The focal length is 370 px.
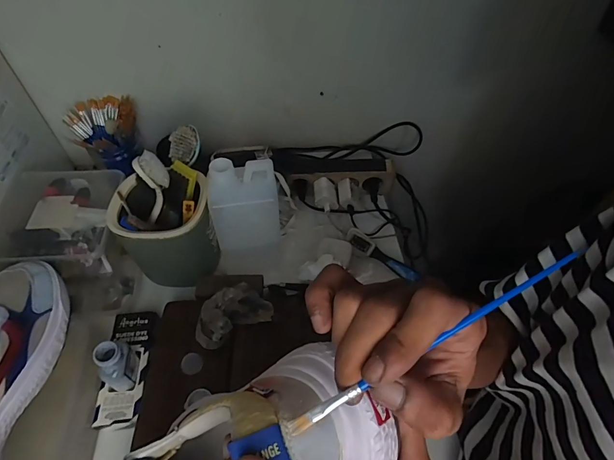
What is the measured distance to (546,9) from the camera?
69.4cm

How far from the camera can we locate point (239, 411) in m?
0.20

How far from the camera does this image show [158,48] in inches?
23.50

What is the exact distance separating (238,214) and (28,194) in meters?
0.34

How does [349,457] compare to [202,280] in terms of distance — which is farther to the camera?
[202,280]

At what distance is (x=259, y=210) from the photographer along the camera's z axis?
18.76 inches

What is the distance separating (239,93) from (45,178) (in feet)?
1.18

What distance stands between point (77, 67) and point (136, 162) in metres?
0.29

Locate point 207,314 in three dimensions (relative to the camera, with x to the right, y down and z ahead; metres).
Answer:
(-0.128, 0.109, 0.478)

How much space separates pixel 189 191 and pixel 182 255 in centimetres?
10.8

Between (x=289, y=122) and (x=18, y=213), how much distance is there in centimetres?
48.7

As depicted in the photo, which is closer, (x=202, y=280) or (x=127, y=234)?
(x=127, y=234)

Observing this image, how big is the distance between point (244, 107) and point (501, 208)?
0.77 m

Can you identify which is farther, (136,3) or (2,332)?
(136,3)

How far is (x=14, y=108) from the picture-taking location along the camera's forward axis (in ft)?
1.92

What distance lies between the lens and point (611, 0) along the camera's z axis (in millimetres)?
652

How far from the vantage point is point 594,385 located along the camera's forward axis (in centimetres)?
24.5

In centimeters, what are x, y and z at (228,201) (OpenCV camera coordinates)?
(-9.6, -3.5, 45.4)

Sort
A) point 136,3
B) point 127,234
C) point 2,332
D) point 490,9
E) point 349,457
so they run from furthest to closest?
1. point 490,9
2. point 136,3
3. point 127,234
4. point 2,332
5. point 349,457

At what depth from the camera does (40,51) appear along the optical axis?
0.57 meters

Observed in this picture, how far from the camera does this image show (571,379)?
0.27m

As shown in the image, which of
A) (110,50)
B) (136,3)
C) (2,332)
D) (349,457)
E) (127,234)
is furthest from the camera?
(110,50)

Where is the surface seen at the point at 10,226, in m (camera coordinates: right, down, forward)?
(-0.424, -0.005, 0.530)
